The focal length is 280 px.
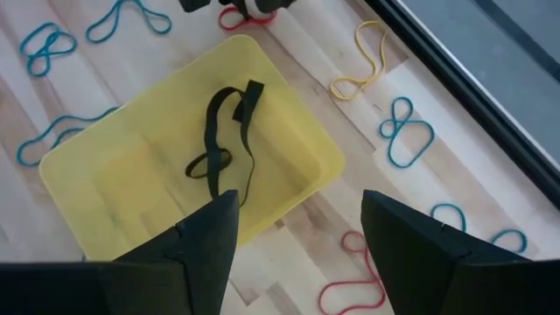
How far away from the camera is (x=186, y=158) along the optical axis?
0.343 m

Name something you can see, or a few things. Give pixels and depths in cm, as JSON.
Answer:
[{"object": "bin", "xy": [131, 175], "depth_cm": 33.8}]

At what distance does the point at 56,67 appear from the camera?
1.196 feet

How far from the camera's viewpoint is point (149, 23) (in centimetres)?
38.0

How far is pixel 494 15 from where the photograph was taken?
1332 mm

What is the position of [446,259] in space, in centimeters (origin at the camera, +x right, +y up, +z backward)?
(3.7, -2.3, -6.3)

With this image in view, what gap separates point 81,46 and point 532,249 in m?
0.612

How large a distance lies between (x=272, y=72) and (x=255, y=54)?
3.7 cm

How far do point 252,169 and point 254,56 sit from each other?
13.1cm

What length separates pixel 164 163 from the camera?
1.121ft

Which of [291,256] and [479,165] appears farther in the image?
[479,165]

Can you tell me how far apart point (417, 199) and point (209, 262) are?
12.86 inches

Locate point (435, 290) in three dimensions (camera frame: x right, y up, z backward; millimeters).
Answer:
(37, -32, -67)

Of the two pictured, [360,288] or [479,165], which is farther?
[479,165]

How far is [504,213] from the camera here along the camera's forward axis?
13.29 inches

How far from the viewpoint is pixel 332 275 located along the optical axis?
1.052 ft

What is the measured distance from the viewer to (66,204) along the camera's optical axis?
28.6 centimetres
